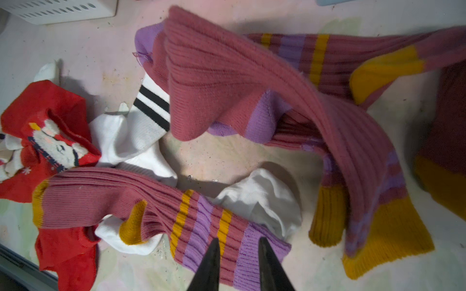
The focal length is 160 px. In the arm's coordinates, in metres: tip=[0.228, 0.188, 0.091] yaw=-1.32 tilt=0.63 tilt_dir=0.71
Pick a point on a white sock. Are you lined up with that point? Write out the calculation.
White sock: pixel (259, 198)
Spot straight below the gripper: (256, 213)
Error right in the image ≈ 0.003 m
Error up in the image ≈ 0.014 m
Image right, in the arm's axes = (cos(yaw), sin(yaw)) = (cos(-1.32), sin(-1.32)) = (0.248, -0.969)
Image up, in the arm's axes = (-sin(yaw), cos(yaw)) = (0.969, 0.248)
Move = error right × image right + error up × image up = 0.003 × (0.248, -0.969) + 0.014 × (0.969, 0.248) = (0.014, 0.001) m
New position = tip + move = (0.228, 0.188) + (0.014, 0.001) = (0.242, 0.189) m
Length of the move = √(0.014² + 0.001²) = 0.014 m
Lined up (within 0.02 m)? 0.014 < 0.02, so yes
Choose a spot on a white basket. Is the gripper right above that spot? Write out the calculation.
White basket: pixel (81, 12)
Spot straight below the gripper: (256, 213)
Error right in the image ≈ -0.254 m
Error up in the image ≈ 0.250 m
Image right, in the arm's axes = (cos(yaw), sin(yaw)) = (cos(-1.32), sin(-1.32)) = (0.248, -0.969)
Image up, in the arm's axes = (-sin(yaw), cos(yaw)) = (0.969, 0.248)
Move = error right × image right + error up × image up = -0.254 × (0.248, -0.969) + 0.250 × (0.969, 0.248) = (0.179, 0.308) m
New position = tip + move = (0.228, 0.188) + (0.179, 0.308) = (0.407, 0.496) m
Length of the move = √(0.179² + 0.308²) = 0.356 m
Lined up (within 0.02 m)? 0.356 ≥ 0.02, so no
